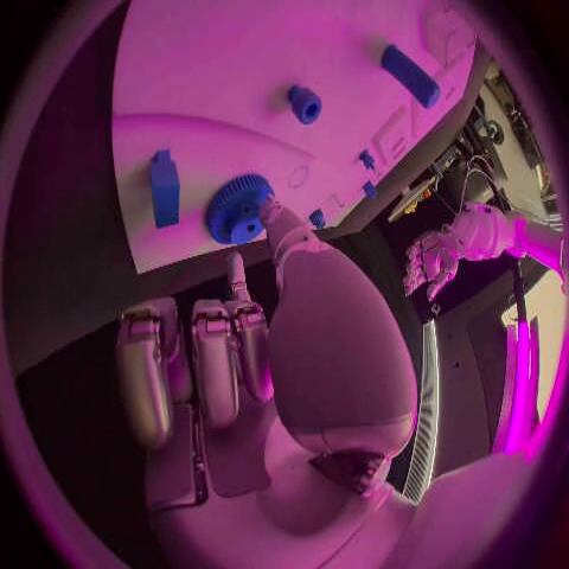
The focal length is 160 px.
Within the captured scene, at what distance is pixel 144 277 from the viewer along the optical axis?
0.122 metres

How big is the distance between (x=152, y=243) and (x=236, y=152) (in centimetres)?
8.3

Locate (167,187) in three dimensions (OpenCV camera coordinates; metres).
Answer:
(-0.047, -0.032, 0.052)

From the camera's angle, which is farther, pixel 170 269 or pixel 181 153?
pixel 170 269

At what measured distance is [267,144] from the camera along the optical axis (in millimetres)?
92

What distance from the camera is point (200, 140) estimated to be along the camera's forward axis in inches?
2.58

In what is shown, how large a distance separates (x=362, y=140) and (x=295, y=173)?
3.44 inches

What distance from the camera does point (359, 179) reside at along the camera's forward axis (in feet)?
0.715

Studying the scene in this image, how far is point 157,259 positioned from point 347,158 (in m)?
0.214

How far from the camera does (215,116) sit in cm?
5.4

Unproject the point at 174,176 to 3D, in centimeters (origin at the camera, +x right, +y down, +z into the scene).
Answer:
(-4.6, -3.8, 5.5)

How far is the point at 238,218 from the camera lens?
0.362 ft

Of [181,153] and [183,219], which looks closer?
[181,153]

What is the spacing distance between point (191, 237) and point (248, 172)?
0.066m

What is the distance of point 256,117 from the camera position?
0.065 metres

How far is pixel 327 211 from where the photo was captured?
261mm

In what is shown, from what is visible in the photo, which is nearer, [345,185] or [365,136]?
[365,136]
